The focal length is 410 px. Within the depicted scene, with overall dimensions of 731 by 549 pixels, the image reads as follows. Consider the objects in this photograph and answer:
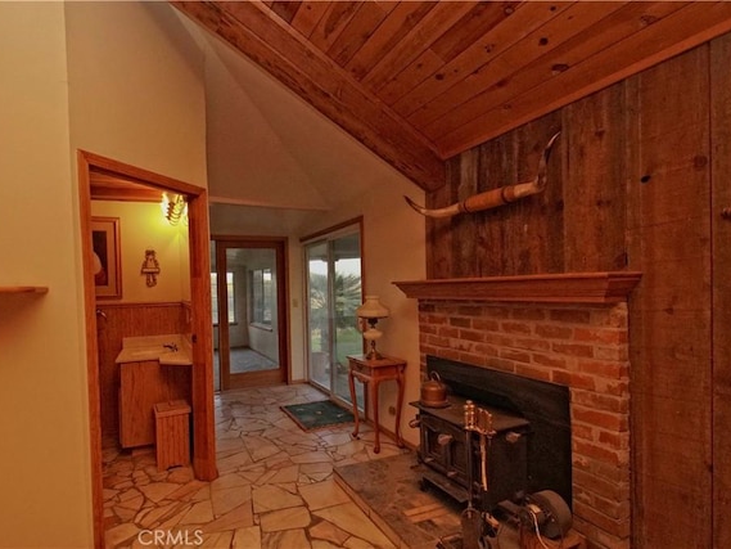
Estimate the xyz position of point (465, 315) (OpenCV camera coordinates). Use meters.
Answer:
(0.67, 0.27, 2.74)

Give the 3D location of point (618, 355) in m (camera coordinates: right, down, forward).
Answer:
(1.12, 0.36, 1.81)

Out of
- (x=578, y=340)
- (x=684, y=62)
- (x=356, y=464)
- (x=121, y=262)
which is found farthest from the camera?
(x=121, y=262)

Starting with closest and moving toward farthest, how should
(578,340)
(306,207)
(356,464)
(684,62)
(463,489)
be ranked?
(684,62), (578,340), (463,489), (356,464), (306,207)

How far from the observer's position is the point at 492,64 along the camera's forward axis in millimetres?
2031

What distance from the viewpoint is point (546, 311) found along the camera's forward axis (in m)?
2.17

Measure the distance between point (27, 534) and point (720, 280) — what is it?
327 cm

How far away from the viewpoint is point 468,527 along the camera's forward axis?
194 centimetres

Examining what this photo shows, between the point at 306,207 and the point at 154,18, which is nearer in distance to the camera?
the point at 154,18

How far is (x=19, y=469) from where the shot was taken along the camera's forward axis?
2049 mm

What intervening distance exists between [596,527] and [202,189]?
3102 millimetres

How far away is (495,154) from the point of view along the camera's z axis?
248 centimetres

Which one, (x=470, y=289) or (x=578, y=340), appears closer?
(x=578, y=340)

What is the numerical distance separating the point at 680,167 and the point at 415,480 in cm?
232

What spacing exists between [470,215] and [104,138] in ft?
7.16

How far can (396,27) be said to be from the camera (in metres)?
2.06

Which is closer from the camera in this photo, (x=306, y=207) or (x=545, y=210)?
(x=545, y=210)

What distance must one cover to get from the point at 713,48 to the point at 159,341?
4.45 m

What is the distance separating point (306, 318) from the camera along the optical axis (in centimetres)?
587

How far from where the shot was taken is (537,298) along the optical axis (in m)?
2.05

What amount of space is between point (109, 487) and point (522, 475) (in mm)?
2797

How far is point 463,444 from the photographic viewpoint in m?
2.33

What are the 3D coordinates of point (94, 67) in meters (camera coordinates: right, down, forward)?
(-1.46, -1.12, 2.27)
